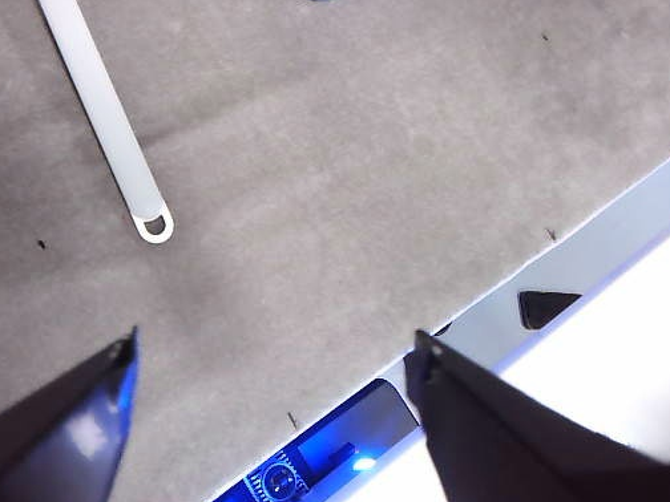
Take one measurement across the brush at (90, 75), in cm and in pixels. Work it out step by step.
True size ≈ 1.9 cm
Endpoints: (73, 83), (106, 69)
Size in the image = √((106 - 73)² + (83 - 69)²) = 36 px
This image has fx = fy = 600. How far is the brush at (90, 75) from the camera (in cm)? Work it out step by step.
Depth = focal length · true size / size in the image = 600 · 1.9 / 36 = 31.7 cm
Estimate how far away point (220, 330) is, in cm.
32.3
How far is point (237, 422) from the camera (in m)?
0.311
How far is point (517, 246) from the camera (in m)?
0.397
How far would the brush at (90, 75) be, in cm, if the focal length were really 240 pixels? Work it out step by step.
Depth = focal length · true size / size in the image = 240 · 1.9 / 36 = 12.7 cm
